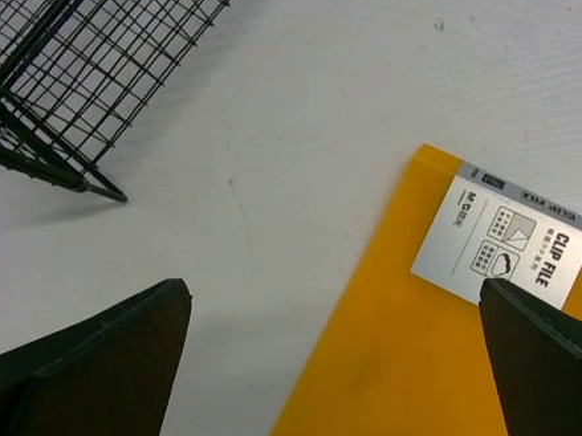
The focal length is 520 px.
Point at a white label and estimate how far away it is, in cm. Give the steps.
Position in the image: (495, 228)
Endpoints: (436, 216), (573, 280)
Size in pixels = sqrt((573 - 436)**2 + (280 - 216)**2) = 151 px
Physical size ~ 6.8 cm
Distance = focal length * physical size / size in pixels = 520 * 6.8 / 151 = 23.4 cm
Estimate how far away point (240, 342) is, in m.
0.269
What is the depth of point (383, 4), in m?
0.287
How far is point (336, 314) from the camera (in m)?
0.263
